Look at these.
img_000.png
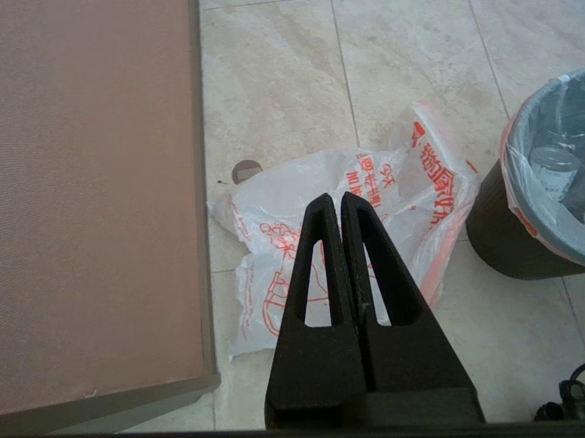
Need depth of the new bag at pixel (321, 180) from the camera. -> around 70.2 centimetres
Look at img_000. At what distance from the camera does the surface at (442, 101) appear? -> around 81.6 centimetres
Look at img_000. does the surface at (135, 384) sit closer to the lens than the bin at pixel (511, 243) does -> yep
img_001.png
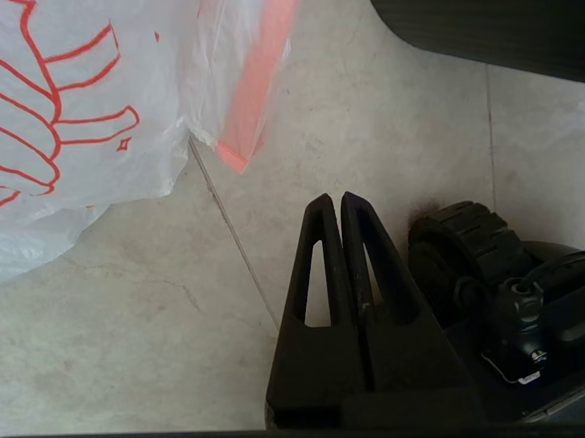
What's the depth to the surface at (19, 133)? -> around 17.7 centimetres
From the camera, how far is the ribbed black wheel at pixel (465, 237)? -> around 35.2 centimetres
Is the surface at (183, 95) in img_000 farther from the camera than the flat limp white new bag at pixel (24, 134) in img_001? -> yep
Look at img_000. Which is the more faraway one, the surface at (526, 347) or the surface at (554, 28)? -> the surface at (554, 28)
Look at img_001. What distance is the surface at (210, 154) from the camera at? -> around 35.4 centimetres
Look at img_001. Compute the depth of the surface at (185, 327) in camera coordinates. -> around 41.8 centimetres
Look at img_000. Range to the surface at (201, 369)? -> around 59.0 centimetres
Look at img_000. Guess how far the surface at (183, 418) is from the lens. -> around 63.2 centimetres
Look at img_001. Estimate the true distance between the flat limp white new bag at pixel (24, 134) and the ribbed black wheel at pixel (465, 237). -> around 33.0 centimetres
